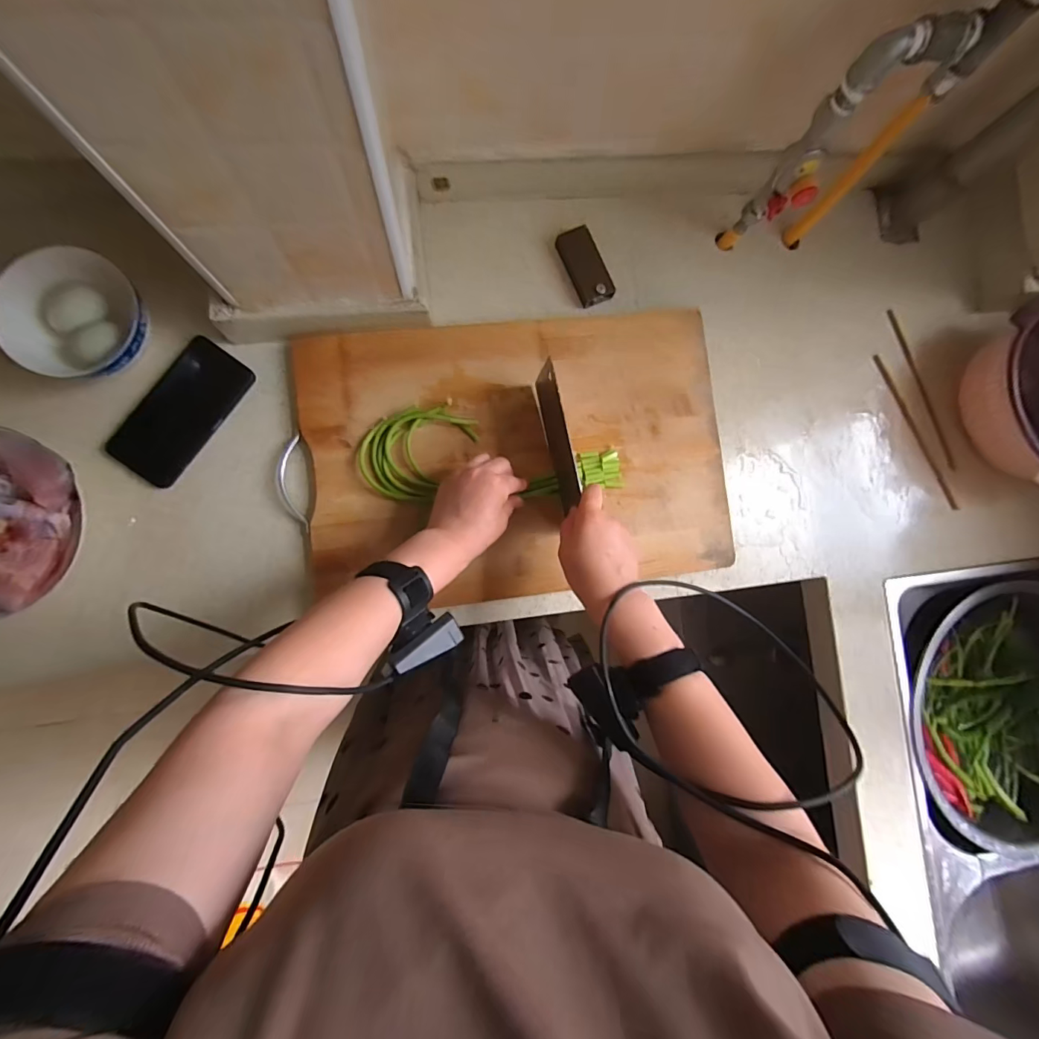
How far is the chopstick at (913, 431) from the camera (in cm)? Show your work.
Edges: (874, 354), (956, 509)
True span across the view ≈ 23.9 cm
Apparent span = √((956 − 874)² + (509 − 354)²) = 175 px
Focal length ≈ 450 px
Distance from the camera = focal length × true span / apparent span = 450 × 23.9 / 175 = 61.5 cm
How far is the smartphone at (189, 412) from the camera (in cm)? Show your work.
Edges: (229, 353), (132, 473)
True span across the view ≈ 17.1 cm
Apparent span = √((229 − 132)² + (473 − 353)²) = 154 px
Distance from the camera = focal length × true span / apparent span = 450 × 17.1 / 154 = 50.0 cm
